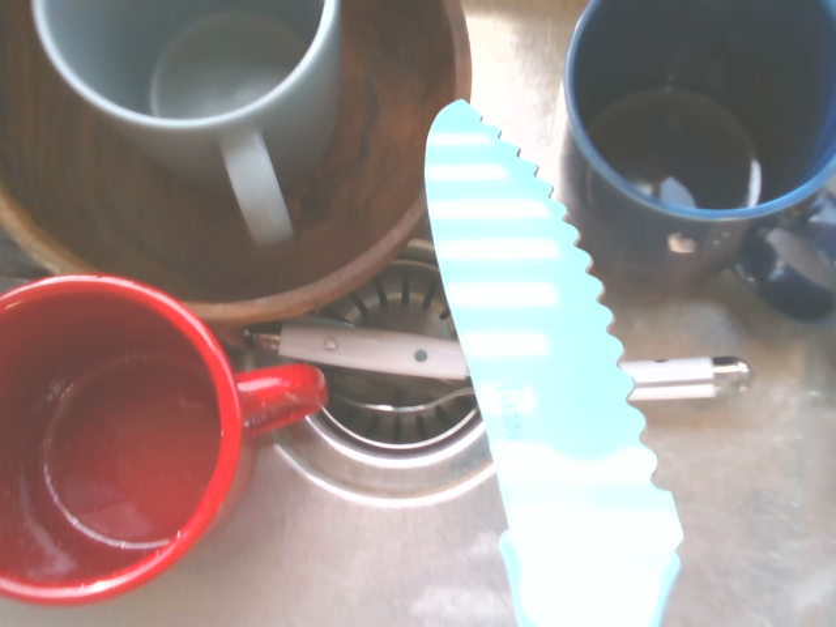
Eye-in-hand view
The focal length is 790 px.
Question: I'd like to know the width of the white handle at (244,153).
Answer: 13 millimeters

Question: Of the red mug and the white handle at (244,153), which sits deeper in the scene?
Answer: the red mug

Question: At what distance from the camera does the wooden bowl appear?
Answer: 297 millimeters

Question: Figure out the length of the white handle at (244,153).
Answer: 35 millimeters

